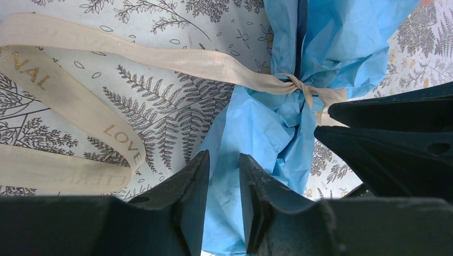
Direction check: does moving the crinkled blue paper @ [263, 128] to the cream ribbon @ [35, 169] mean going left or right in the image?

Left.

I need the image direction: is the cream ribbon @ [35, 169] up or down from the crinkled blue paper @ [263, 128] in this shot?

Down.

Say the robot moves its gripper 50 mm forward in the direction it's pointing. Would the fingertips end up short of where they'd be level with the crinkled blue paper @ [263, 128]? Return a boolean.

False

